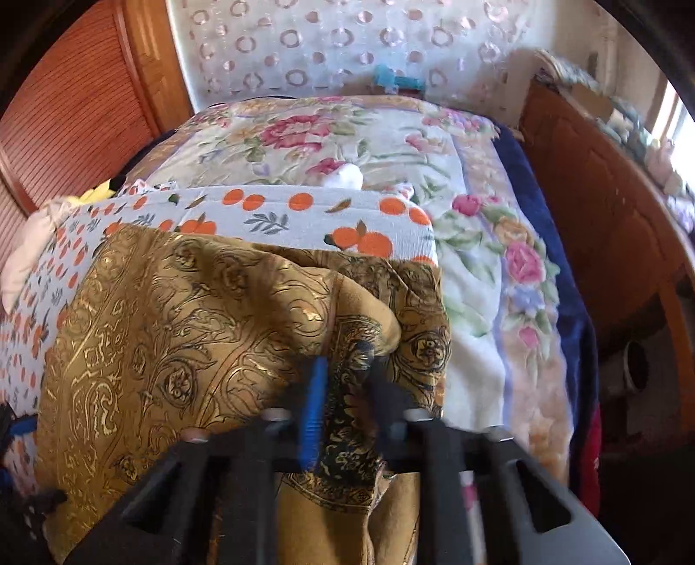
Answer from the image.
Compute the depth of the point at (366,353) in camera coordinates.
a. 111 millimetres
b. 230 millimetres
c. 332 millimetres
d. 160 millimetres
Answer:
a.
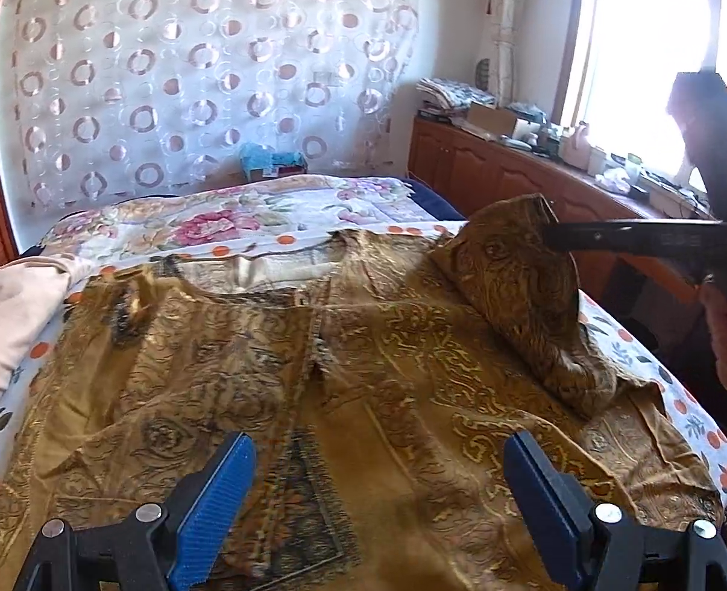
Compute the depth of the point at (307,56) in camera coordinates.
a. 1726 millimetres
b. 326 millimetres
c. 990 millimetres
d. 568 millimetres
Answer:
a.
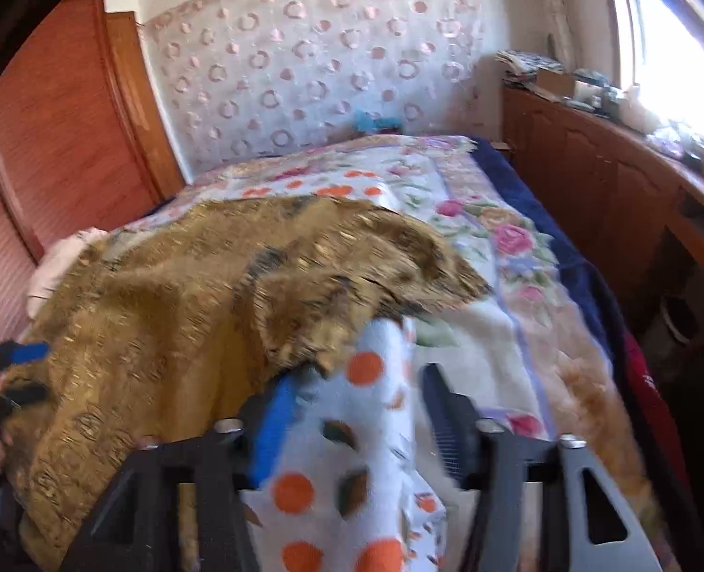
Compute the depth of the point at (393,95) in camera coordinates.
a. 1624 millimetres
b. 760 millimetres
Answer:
a.
